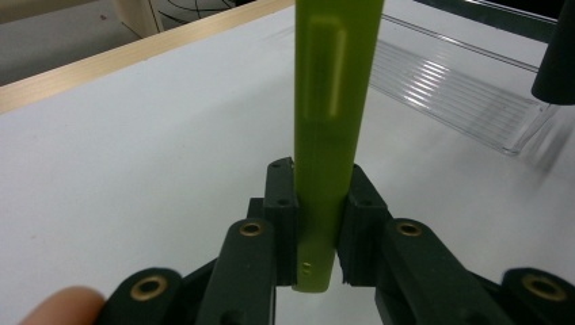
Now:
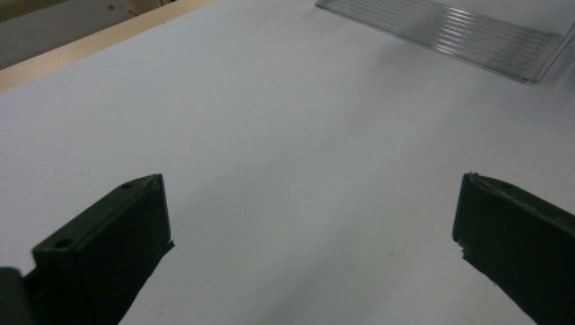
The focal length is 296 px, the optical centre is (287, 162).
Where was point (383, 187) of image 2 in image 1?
hidden
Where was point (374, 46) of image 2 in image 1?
hidden
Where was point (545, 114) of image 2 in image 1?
[524, 190]
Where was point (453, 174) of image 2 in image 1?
hidden
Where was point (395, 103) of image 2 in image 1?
[373, 169]
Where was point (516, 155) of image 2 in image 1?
[494, 237]
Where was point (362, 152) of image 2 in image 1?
hidden
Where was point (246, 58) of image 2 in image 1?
[222, 107]
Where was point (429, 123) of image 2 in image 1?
[406, 195]
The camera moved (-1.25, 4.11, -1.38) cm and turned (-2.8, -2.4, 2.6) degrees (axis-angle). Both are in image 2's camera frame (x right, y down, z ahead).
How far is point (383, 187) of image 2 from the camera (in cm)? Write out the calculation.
Same point in image 1: hidden, so can't triangulate
Depth by eye ≈ 20.1 cm
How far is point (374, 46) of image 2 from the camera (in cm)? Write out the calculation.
Same point in image 1: hidden, so can't triangulate
Depth by eye ≈ 30.8 cm
